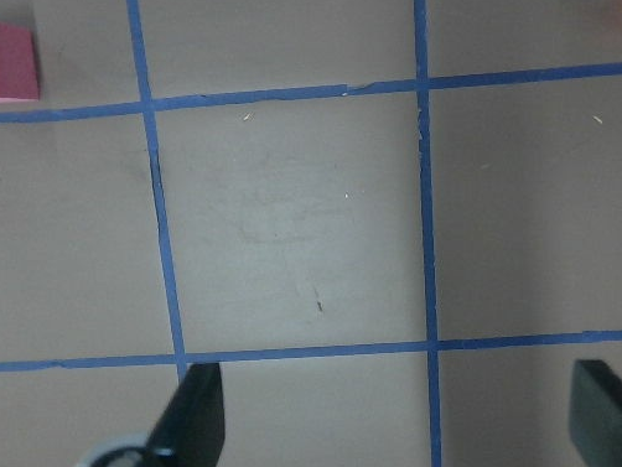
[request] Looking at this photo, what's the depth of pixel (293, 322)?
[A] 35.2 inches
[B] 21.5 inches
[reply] [B]
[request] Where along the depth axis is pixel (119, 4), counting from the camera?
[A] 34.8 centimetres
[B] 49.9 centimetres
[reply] [B]
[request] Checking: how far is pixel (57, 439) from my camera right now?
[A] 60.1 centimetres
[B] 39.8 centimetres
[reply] [A]
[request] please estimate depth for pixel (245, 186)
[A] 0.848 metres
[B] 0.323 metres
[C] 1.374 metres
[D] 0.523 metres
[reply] [D]
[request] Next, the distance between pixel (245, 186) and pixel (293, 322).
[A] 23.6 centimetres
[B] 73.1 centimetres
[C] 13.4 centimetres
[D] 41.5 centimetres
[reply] [C]
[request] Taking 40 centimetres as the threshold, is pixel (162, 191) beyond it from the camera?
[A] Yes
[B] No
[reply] [A]
